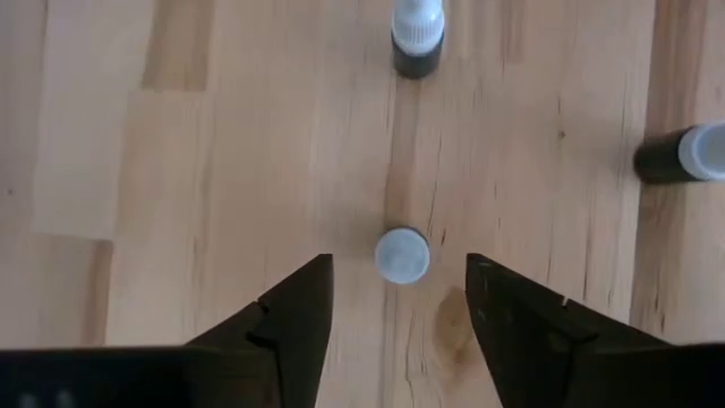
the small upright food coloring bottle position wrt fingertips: right by 0.1 centimetres, then up by 0.2 centimetres, then forward by 0.4 centimetres
